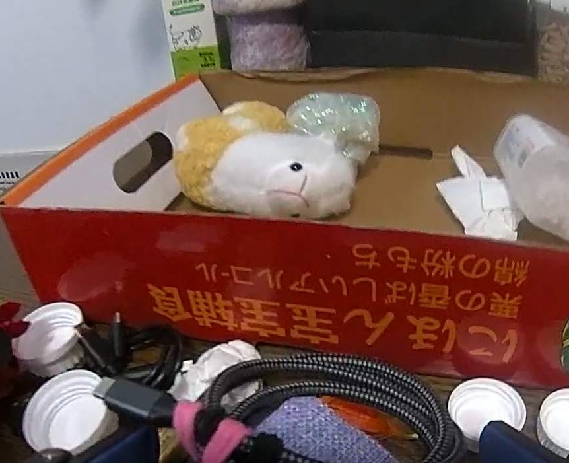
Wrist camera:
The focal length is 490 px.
Give me the direct distance from the plush sheep at (268,171) to the red cardboard box at (387,306). I need it in centimeters.
approx. 12.6cm
Give me the direct distance from point (33,26) to point (288,351). I need it in centimeters.
approx. 98.7cm
Give me the direct distance from point (504,286) to point (316,207). I need it in centimeters.
approx. 13.6cm
Give me the direct distance from point (181,224) to point (360,154). I need it in centimeters.
approx. 17.2cm
If I'm looking through this camera, how far away is the red cardboard box at (387,306)? I need it in centimeters.
approx. 17.2cm
